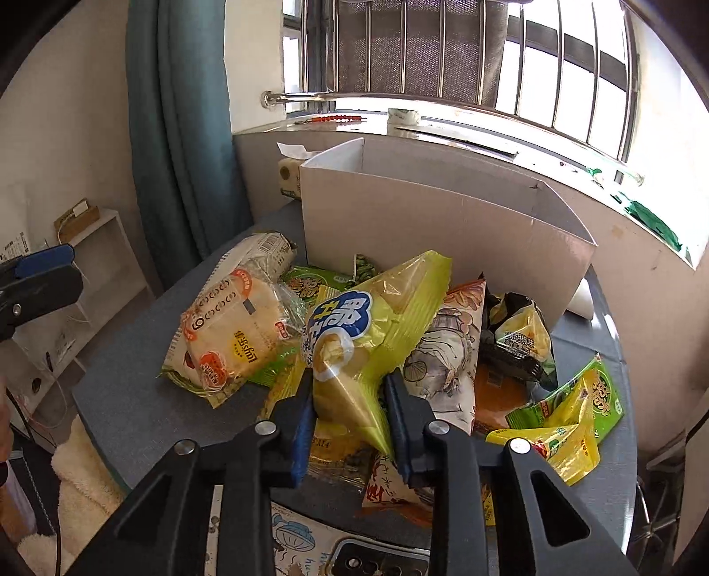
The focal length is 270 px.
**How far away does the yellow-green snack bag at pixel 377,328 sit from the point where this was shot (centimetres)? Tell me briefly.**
10.6 cm from the camera.

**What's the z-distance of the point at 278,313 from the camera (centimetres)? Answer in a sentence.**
Its depth is about 15.9 cm.

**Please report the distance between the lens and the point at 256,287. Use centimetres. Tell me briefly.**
17.0 cm.

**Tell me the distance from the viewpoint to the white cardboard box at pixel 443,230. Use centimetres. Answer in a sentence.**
The camera is 22.0 cm from the white cardboard box at pixel 443,230.

